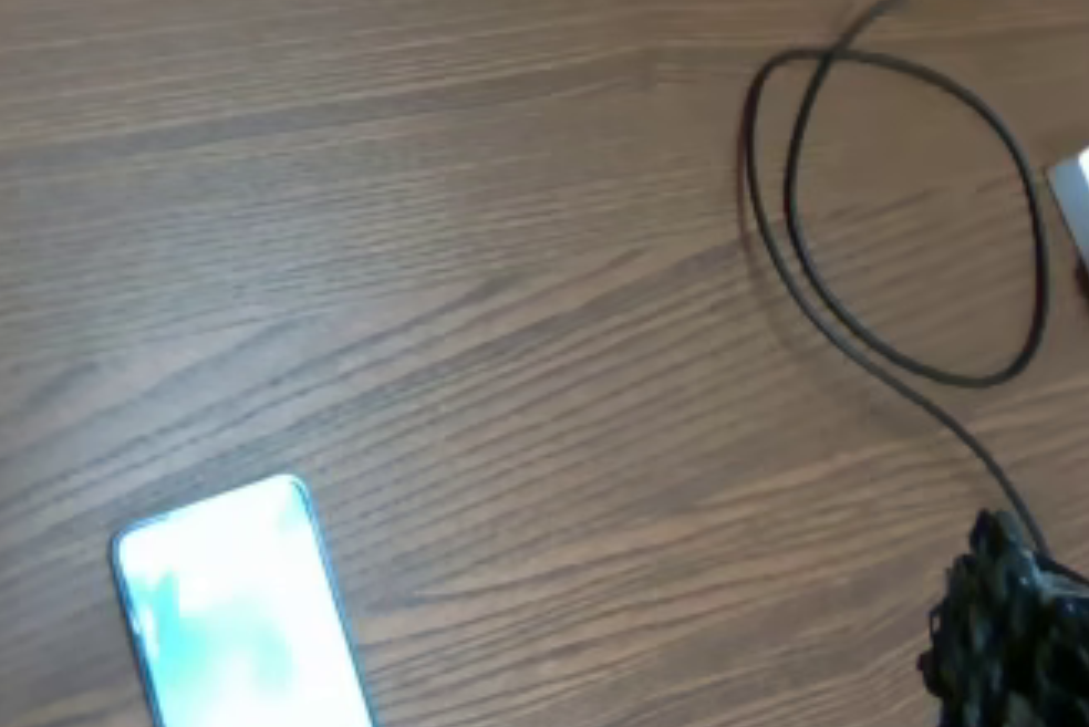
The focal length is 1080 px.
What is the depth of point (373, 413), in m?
0.454
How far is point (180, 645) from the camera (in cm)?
39.7
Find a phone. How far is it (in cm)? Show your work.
Location: (220, 565)
Edges: (149, 693), (346, 635)
Apparent size = √((346 - 149)² + (693 - 635)²) = 205 px
Actual size ≈ 7.5 cm
Depth = focal length · actual size / apparent size = 1080 · 7.5 / 205 = 39.5 cm
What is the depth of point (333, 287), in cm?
46.6
